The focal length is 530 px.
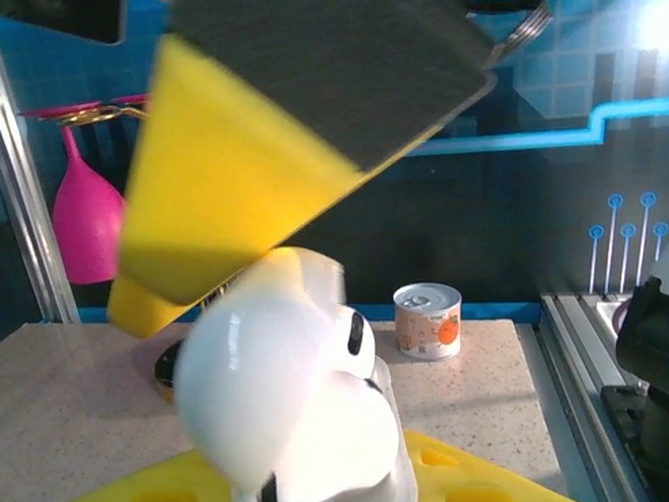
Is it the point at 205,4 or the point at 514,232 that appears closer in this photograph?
the point at 205,4

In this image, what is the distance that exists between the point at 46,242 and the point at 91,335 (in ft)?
0.562

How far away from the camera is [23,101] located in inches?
28.42

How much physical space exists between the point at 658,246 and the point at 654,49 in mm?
235

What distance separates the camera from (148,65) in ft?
2.238

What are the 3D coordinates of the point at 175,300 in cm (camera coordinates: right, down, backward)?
(-2.7, 0.8, -8.7)

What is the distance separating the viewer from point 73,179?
20.00 inches

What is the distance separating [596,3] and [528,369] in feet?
1.331

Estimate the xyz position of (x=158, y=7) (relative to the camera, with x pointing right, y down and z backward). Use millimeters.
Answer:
(-219, -302, -655)

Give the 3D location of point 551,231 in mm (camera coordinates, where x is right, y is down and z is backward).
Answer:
(276, -25, -684)

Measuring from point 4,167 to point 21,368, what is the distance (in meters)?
0.286

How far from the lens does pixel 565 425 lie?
497mm

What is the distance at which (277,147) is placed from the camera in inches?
2.98

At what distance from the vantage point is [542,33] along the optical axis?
1.998 ft

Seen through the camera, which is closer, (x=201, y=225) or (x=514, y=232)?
(x=201, y=225)

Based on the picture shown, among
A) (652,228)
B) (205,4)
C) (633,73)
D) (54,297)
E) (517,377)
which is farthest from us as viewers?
(54,297)

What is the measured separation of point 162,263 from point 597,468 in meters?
0.466

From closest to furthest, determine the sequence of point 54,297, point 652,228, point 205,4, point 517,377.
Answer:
point 205,4 → point 517,377 → point 652,228 → point 54,297

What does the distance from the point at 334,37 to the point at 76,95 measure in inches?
29.18

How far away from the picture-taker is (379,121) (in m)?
0.082

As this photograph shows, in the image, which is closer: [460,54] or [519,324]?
[460,54]

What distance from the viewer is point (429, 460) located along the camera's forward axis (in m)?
0.076

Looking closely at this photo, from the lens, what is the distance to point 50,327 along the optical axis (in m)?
0.762
